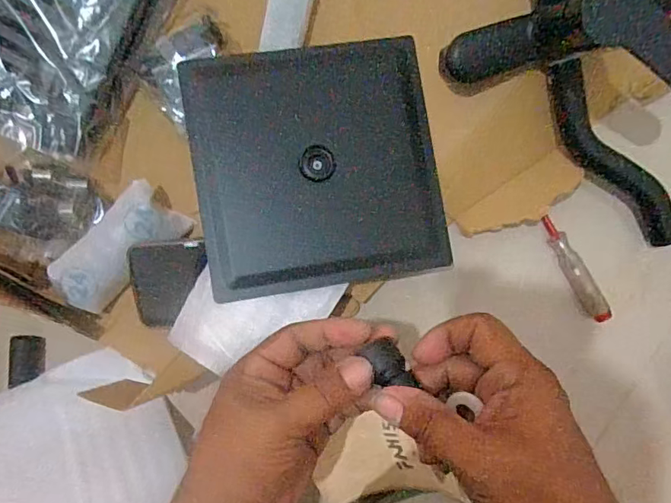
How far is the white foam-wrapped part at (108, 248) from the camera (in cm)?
42.4
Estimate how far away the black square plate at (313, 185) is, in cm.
39.1
